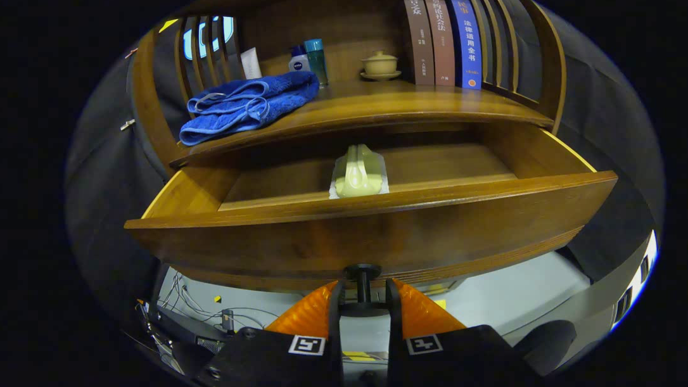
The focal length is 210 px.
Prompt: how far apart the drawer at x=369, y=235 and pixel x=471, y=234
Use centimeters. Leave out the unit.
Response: 6.7

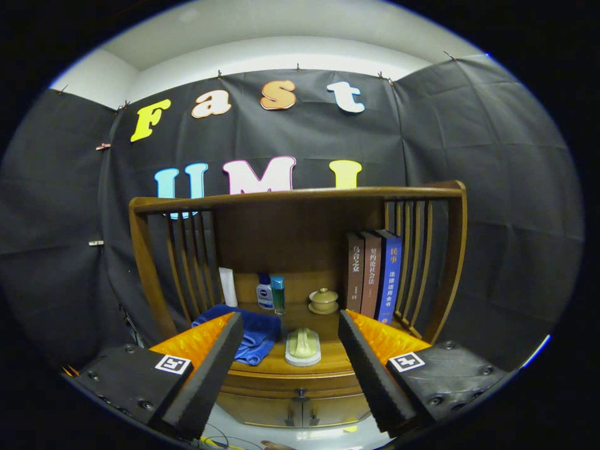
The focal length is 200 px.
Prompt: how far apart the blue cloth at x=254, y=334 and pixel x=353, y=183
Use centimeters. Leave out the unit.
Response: 92.0

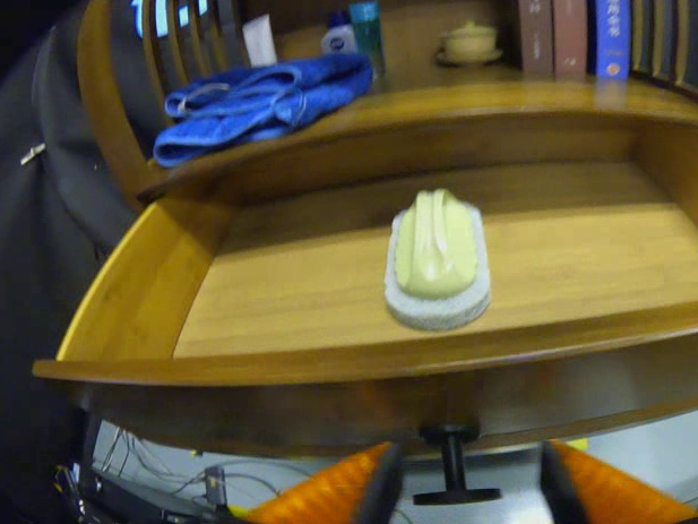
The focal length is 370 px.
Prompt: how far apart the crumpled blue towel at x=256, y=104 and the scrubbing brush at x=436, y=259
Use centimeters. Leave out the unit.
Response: 22.3

